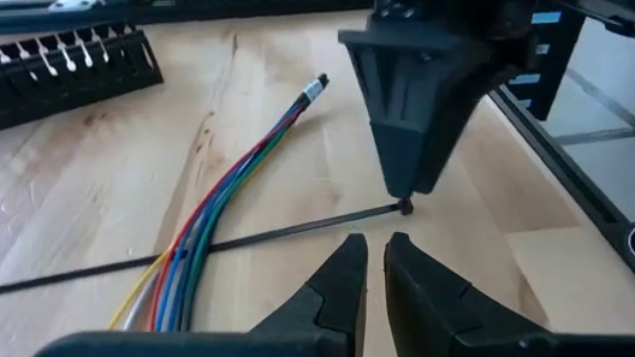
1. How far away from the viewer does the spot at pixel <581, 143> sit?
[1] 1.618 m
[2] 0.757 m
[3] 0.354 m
1
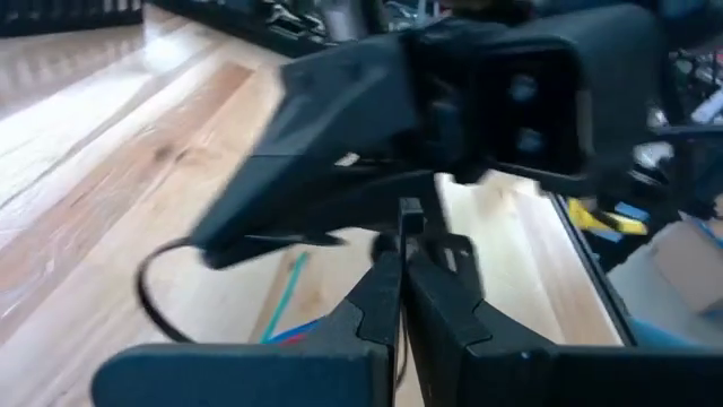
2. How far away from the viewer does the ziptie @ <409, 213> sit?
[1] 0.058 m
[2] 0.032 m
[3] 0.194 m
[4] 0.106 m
4
